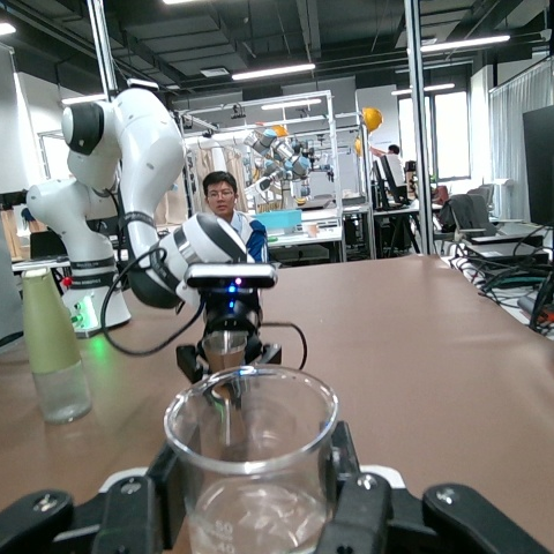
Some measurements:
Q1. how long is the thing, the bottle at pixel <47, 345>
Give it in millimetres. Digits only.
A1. 236

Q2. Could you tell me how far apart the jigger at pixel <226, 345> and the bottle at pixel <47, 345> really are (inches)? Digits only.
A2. 13.4

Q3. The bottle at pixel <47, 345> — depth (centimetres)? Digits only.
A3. 65.7

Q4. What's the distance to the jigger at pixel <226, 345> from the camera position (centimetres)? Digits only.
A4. 48.4

